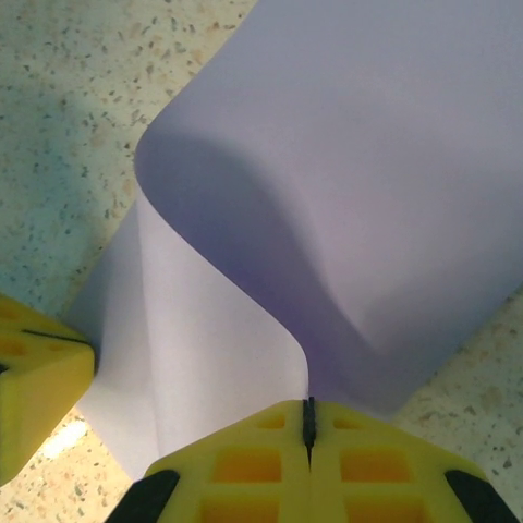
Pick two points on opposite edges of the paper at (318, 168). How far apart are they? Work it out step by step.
Actual size ≈ 10.0 cm
Endpoints: (209, 63), (480, 325)
Size in pixels = √((480 - 209)² + (325 - 63)²) = 377 px
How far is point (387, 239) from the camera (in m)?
0.103
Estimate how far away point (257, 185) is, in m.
0.116
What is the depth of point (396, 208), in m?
0.101
